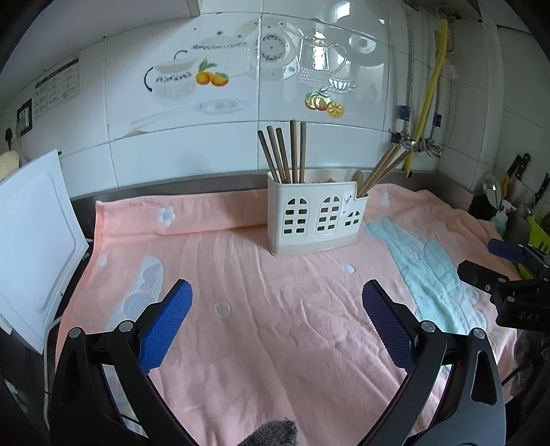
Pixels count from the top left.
Q: Say the depth of pixel (387, 304). I need it in centimetres. Tell me briefly.
A: About 8 centimetres from the camera.
Q: which is deeper pixel (318, 383) or pixel (197, 50)
Tell me briefly.
A: Pixel (197, 50), I'd say.
Q: does pixel (338, 177) sit closer to the lens than pixel (150, 314) does
Answer yes or no.
A: No.
Q: Give the depth of pixel (309, 276) relative to the camera. I need it in centimetres. Tell me briefly.
A: Somewhere near 35 centimetres.
Q: How far is pixel (118, 209) from where the picture was taken? I need it in centimetres. Answer in a sentence.
A: It's 35 centimetres away.
